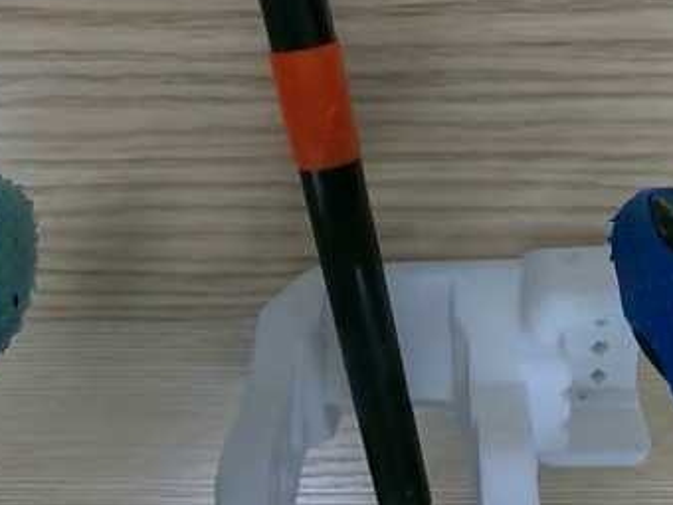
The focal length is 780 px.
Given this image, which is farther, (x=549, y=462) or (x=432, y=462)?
(x=432, y=462)

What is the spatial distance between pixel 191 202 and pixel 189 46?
3.7 cm

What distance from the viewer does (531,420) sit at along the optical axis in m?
0.156

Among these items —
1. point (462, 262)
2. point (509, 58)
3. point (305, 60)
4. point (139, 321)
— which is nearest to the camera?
point (305, 60)

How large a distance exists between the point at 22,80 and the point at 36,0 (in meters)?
0.019

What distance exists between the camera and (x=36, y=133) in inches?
6.98

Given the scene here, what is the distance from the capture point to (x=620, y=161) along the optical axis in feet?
0.528

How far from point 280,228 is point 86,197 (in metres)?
0.046

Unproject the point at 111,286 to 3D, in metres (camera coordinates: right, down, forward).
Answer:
(-0.055, 0.008, 0.196)

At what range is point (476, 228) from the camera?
0.572 feet

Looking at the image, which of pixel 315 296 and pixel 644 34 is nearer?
pixel 644 34

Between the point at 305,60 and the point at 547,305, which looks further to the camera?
the point at 547,305

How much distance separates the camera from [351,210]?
14.3cm

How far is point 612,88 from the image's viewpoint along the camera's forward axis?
153mm

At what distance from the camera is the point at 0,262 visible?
109 mm

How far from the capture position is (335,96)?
0.134 meters

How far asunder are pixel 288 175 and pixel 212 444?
0.086m

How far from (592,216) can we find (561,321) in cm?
2.8

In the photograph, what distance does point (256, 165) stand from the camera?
17.4 centimetres

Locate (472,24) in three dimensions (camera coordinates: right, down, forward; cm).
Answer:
(2.7, -4.6, 15.1)

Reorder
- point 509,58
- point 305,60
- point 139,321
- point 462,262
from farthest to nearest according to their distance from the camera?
point 139,321 → point 462,262 → point 509,58 → point 305,60

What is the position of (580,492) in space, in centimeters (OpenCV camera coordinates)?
(6.6, 6.5, 21.1)

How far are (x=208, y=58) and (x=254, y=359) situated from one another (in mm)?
64
